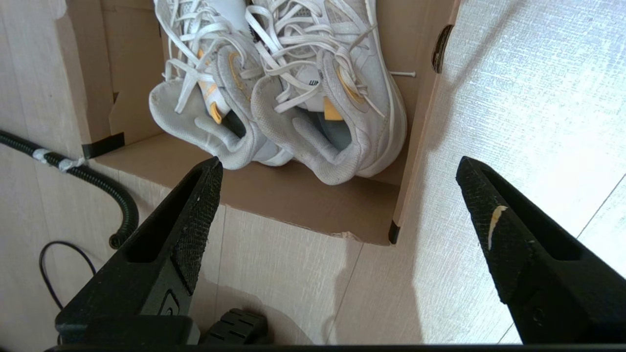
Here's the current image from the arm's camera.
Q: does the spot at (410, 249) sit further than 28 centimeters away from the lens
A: Yes
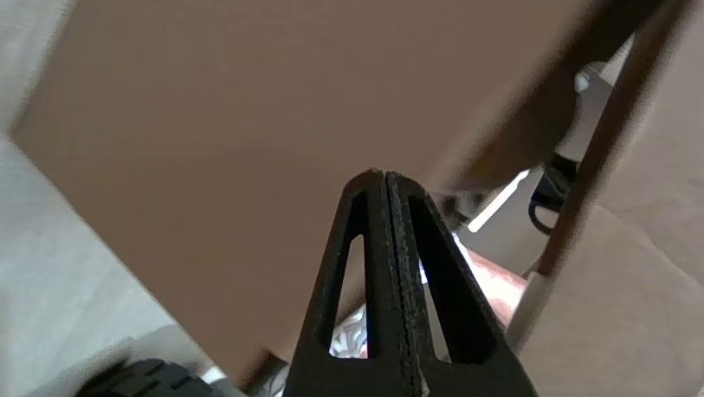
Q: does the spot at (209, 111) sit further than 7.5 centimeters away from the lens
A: Yes
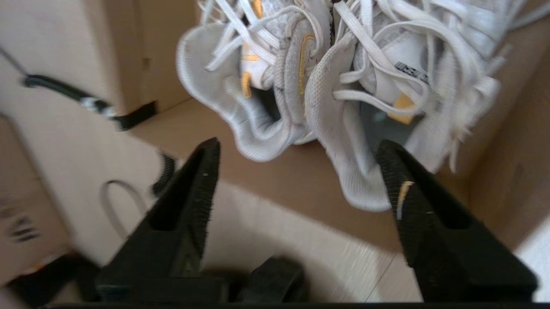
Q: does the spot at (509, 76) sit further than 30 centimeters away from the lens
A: No
